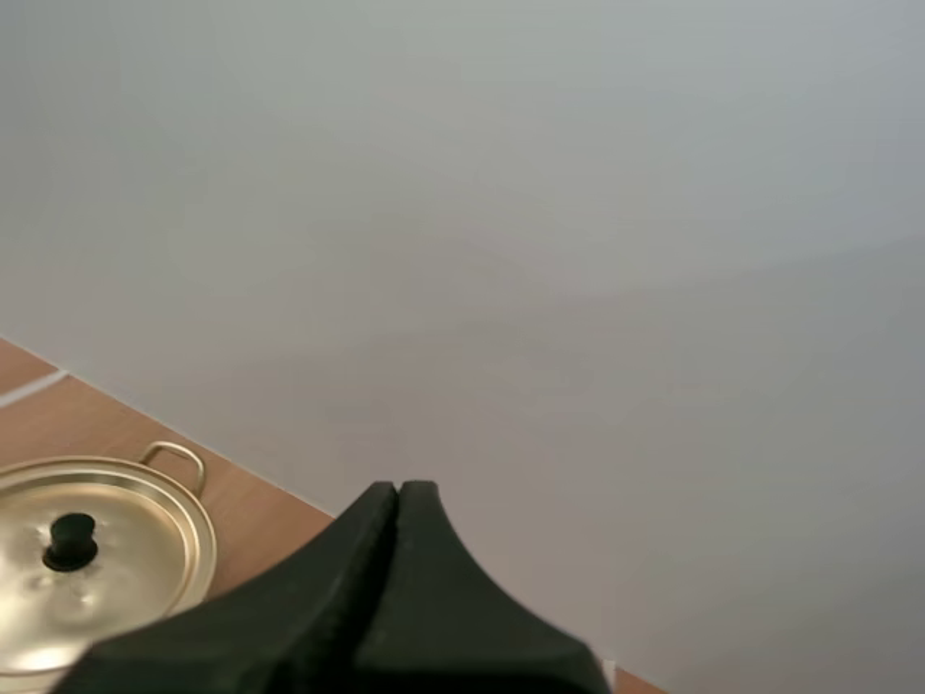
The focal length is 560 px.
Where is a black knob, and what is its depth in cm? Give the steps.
Pixel: (71, 540)
Endpoints: (70, 513), (70, 571)
Size in the image = 571 - 513 = 58 px
Actual size: about 3.4 cm
Depth = focal length * actual size / size in the image = 560 * 3.4 / 58 = 32.8 cm
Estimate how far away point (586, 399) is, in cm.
43.6
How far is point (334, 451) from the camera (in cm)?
52.1
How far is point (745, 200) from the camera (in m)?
0.355
